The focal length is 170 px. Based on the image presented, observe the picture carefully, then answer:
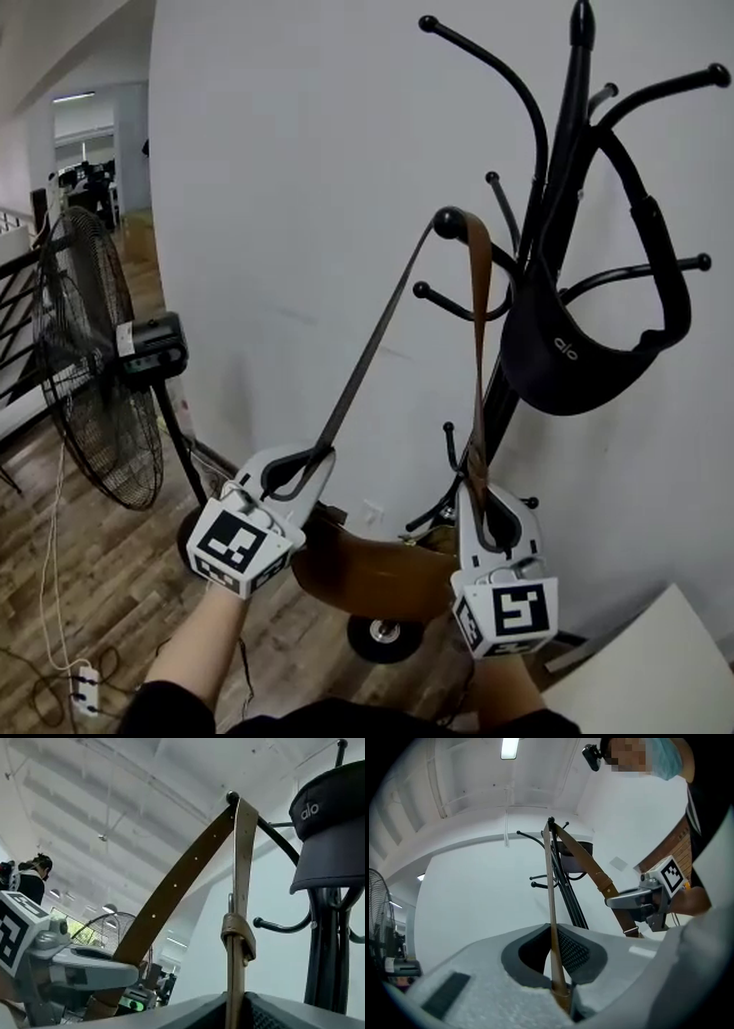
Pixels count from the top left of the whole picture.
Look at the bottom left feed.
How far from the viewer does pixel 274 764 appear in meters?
1.577

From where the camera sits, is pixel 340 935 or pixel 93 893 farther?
pixel 93 893

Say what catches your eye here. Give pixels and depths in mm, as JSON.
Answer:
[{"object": "strap", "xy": [237, 959], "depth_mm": 92}]

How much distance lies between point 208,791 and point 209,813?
331 millimetres

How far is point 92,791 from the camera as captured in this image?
3.303 m

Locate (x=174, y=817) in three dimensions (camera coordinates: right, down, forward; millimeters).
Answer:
(-176, -1203, 3153)

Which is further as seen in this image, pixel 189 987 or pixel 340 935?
pixel 189 987

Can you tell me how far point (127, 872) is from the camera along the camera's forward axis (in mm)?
4828

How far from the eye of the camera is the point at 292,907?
0.612 meters

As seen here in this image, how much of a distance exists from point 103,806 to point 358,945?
14.143ft

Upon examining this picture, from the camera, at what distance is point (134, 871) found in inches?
188.34

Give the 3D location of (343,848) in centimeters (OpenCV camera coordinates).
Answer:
(13.5, -3.6, 10.5)

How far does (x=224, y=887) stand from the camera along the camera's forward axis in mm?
1465

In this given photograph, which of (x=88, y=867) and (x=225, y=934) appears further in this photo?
(x=88, y=867)

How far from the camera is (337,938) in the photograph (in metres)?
0.146

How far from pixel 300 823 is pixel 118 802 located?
378.3 centimetres

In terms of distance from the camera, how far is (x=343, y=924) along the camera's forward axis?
15.1 cm

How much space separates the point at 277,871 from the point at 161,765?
241.2cm
